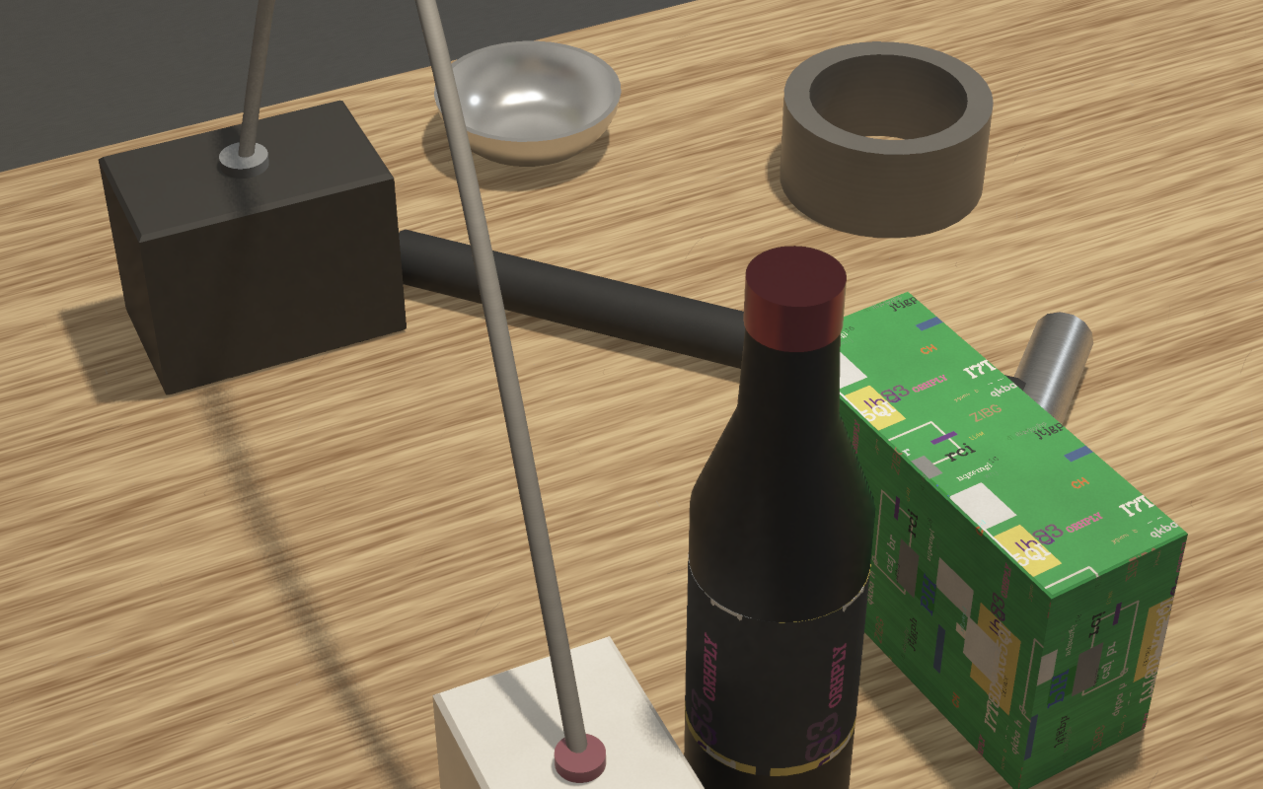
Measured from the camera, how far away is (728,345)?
0.974m

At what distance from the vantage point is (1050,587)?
743mm

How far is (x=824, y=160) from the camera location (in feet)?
3.448

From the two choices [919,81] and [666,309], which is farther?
[919,81]

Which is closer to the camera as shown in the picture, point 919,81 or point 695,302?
point 695,302

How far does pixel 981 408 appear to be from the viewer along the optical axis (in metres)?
0.813

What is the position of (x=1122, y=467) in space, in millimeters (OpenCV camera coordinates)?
(207, 31, 940)

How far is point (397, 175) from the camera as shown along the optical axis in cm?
110.6

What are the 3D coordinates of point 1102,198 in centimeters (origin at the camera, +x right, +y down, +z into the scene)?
(23.0, -9.6, 109.0)

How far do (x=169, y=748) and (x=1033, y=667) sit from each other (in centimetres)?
31.6

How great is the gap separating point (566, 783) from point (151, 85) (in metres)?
1.728

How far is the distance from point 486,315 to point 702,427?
250 millimetres

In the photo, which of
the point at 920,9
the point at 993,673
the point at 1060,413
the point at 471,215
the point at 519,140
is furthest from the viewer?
the point at 920,9

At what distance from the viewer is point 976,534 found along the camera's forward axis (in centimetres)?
76.8

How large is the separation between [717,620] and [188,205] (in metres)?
0.339

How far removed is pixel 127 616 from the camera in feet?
2.866

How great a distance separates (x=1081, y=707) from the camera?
79.3 centimetres

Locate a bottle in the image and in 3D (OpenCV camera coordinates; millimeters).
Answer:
(780,549), at (46, 48, 695)
